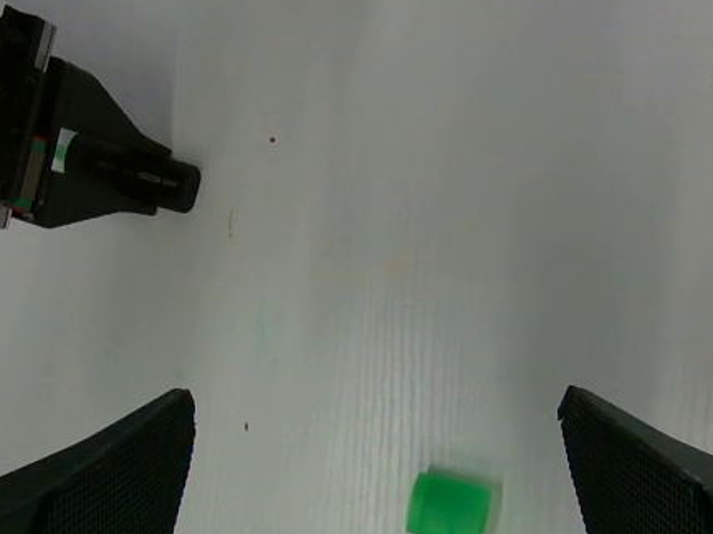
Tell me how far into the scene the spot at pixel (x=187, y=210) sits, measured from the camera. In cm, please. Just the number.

32.7

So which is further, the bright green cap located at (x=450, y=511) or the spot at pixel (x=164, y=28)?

spot at pixel (x=164, y=28)

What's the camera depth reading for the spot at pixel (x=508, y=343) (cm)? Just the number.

26.4

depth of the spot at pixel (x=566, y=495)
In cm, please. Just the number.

24.9

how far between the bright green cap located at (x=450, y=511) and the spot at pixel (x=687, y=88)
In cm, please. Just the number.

19.1

